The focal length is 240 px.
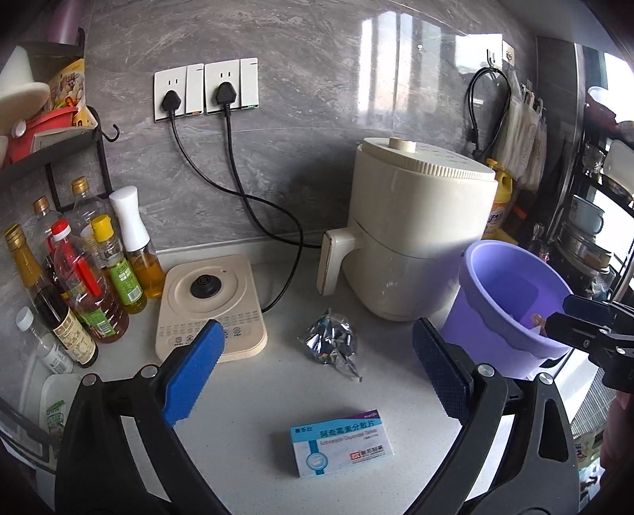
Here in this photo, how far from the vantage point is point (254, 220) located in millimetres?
436

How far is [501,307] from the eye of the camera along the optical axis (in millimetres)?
306

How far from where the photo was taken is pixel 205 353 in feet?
0.29

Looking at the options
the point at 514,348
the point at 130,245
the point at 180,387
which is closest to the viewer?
the point at 180,387

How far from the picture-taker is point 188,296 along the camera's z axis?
1.172 feet

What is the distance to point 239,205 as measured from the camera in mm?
423

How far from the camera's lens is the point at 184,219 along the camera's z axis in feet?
1.32

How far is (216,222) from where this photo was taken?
16.79 inches

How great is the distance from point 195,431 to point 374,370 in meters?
0.25

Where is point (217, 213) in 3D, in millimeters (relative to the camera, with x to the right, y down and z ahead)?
(-182, -74, 417)

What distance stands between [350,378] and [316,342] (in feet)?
0.22

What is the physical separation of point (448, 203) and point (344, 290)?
0.24 m

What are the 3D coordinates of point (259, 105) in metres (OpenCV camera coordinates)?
(-0.092, -0.239, 0.332)

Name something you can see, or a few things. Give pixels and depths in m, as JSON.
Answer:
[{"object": "crumpled silver foil wrapper", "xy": [332, 341], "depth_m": 0.308}, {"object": "purple bucket", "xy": [511, 301], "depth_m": 0.292}, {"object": "blue-and-white medicine box", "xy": [343, 442], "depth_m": 0.199}, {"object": "cream air fryer", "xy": [416, 234], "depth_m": 0.274}]

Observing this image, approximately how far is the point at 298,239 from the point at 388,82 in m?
0.36

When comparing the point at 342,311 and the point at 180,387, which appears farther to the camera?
the point at 342,311

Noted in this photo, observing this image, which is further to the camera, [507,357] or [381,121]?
[381,121]

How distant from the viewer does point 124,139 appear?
0.28 meters
